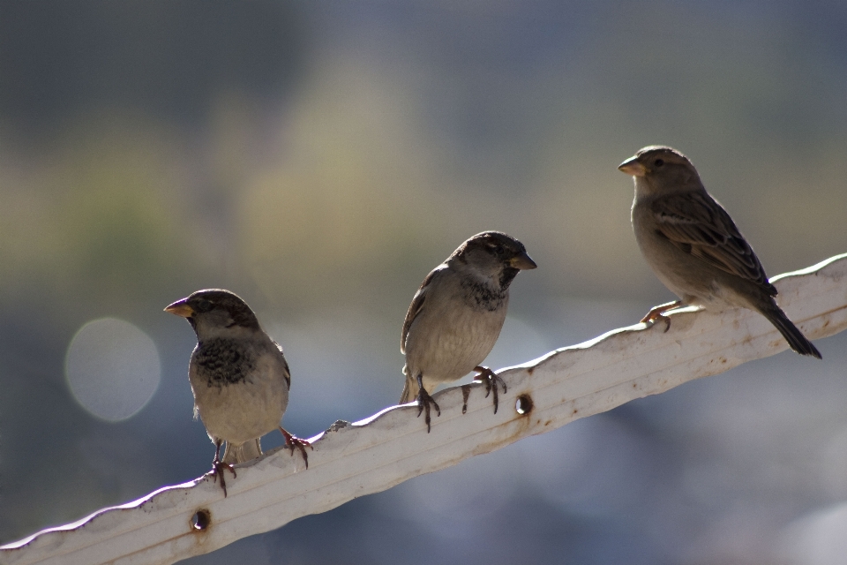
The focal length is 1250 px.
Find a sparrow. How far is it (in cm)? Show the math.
Location: (697, 244)
Edges: (630, 158), (819, 357)
Apparent size = √((819 - 630)² + (357 - 158)²) = 274 px
Actual size ≈ 13.5 cm
Distance = focal length · actual size / apparent size = 1250 · 13.5 / 274 = 61.6 cm
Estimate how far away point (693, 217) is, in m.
0.62
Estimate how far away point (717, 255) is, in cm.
60.2
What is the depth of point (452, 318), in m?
0.56
